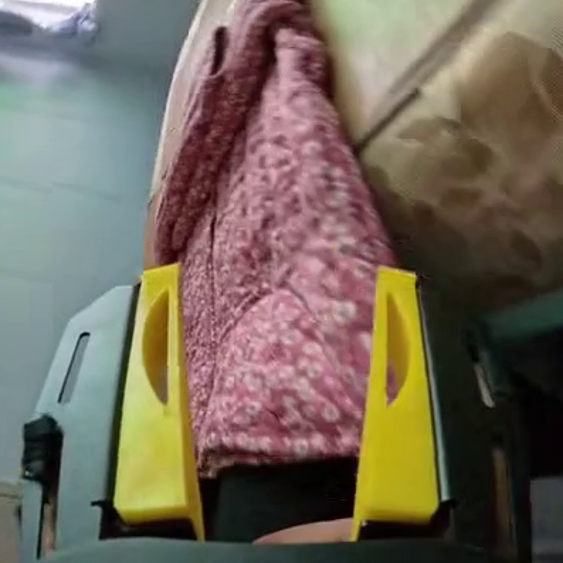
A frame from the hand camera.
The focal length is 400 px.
1. So is the spot at (444, 101) further from the camera than 0.3 meters, would you say? Write 1 for yes and 0 for no.
0
2. Which is nearer to the camera, would you say: the spot at (141, 70) or the spot at (437, 84)? Use a full sentence.
In this photo, of the spot at (141, 70) and the spot at (437, 84), the one closer to the camera is the spot at (437, 84).
3. From this vantage point, how far off is the spot at (99, 56)? (Unit: meters) Use a full sentence.
The camera is separated from the spot at (99, 56) by 2.25 meters.
4. What's the distance from my viewpoint to the spot at (494, 68)? (Unit: meters) Use a full sentence.
Measured from the camera, the spot at (494, 68) is 0.16 meters away.
5. how far away is the spot at (131, 129) from the camera in this shot
(Unit: meters) Use a full sentence.
The spot at (131, 129) lies at roughly 2.18 meters from the camera.
6. How far away from the viewer does the spot at (29, 324) sit? (Unit: meters) Use a full sentence.
The spot at (29, 324) sits 1.59 meters from the camera.
7. Distance, the spot at (131, 129) to the spot at (99, 56)? (Unit: meters) Use a full sentence.
The segment joining the spot at (131, 129) and the spot at (99, 56) has a length of 0.68 meters.
